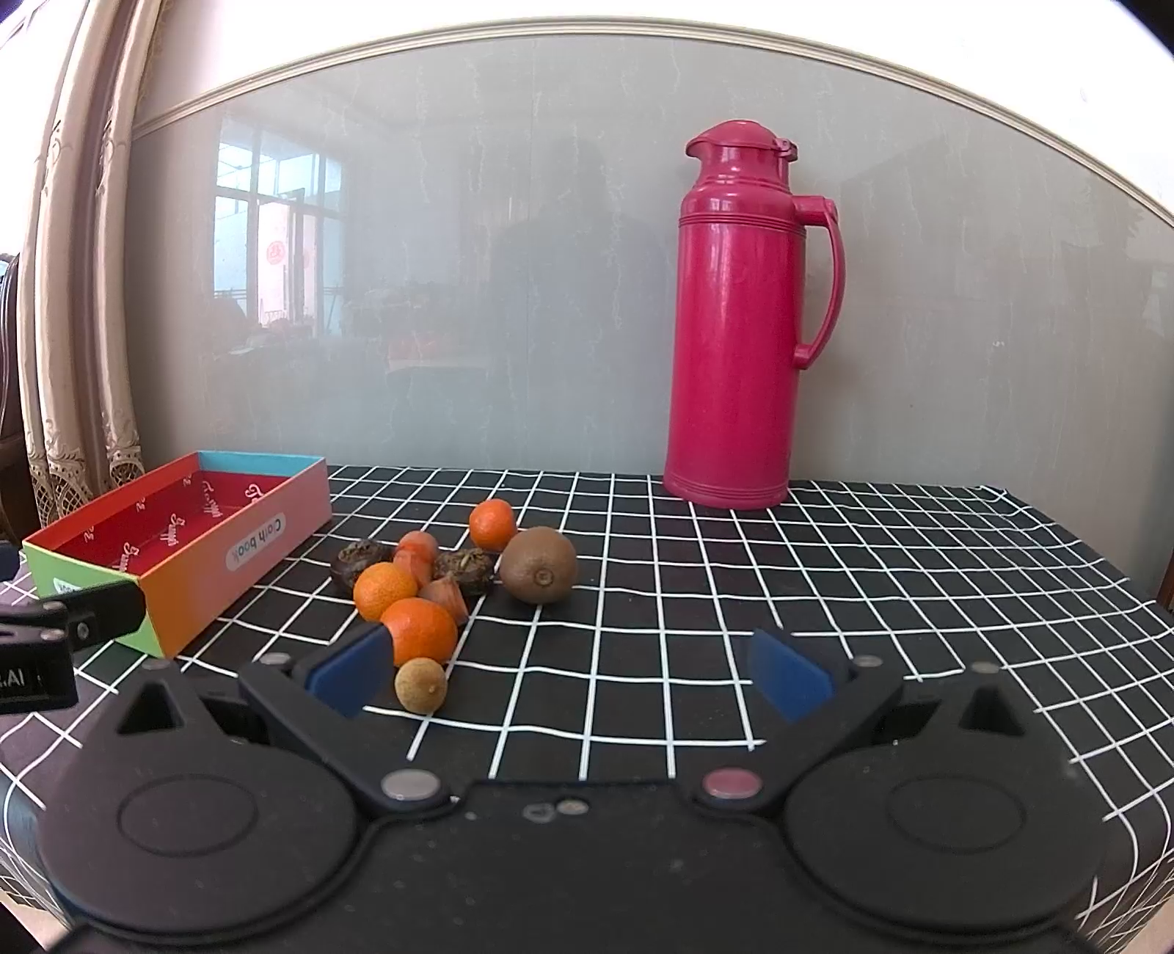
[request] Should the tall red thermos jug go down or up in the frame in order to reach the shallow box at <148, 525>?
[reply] down
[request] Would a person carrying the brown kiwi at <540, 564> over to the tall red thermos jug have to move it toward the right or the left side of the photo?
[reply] right
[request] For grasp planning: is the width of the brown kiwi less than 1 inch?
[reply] nope
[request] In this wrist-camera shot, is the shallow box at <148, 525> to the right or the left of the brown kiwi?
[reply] left
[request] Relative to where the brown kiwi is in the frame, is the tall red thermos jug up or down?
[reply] up
